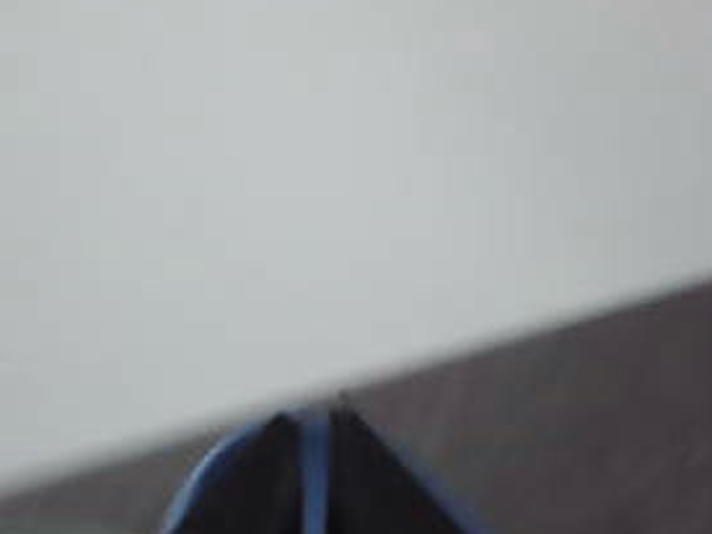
[INFO] 3D distance between pixel (122,42) and pixel (446,203) (millimetres): 255
[INFO] pixel (226,475) depth estimate (millimetres): 108
[INFO] pixel (122,42) distance from lens (millimetres): 812
